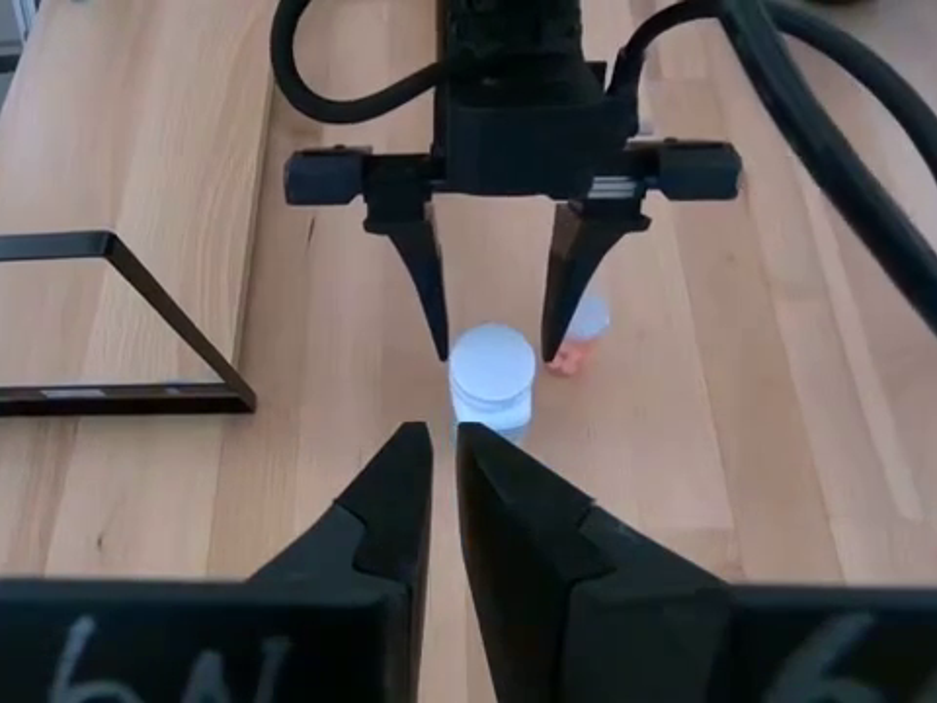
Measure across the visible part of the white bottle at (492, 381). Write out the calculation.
Physical span ≈ 3.7 cm
Edge pixels: (449, 377), (531, 386)
Span in the image = √((531 - 449)² + (386 - 377)²) = 82 px
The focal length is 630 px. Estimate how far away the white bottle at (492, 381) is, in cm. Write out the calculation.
Depth = focal length × physical span / span in the image = 630 × 3.7 / 82 = 28.4 cm
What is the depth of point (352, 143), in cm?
46.6
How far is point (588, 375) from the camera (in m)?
0.371
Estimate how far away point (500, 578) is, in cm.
8.3
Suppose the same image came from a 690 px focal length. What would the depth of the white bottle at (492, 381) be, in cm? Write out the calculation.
Depth = focal length × physical span / span in the image = 690 × 3.7 / 82 = 31.1 cm
